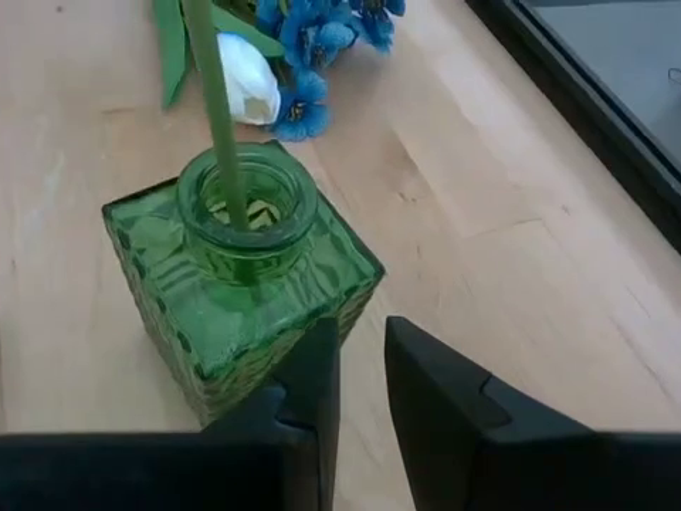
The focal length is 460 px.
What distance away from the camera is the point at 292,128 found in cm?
22.3

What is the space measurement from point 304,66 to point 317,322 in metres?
0.162

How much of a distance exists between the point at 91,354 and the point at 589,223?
233 mm

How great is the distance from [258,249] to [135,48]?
0.199m

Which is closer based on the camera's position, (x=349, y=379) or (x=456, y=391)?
(x=456, y=391)

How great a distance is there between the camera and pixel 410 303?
19.1cm

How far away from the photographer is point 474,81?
0.282 meters

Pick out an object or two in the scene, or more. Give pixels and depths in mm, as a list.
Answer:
- square green vase (246, 284): 103 mm

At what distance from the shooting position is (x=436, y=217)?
0.715 feet

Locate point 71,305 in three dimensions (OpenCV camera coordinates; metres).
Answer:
(-0.097, 0.018, 0.160)

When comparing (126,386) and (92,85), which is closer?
(126,386)

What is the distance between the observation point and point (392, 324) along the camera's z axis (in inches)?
4.09

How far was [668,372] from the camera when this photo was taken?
0.652 ft

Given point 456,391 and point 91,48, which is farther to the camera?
point 91,48

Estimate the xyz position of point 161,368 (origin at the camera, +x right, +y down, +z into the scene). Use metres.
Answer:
(-0.062, 0.039, 0.155)

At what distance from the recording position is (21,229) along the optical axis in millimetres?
171

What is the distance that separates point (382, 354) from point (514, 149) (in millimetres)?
148

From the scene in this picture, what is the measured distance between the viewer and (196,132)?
21.5 centimetres
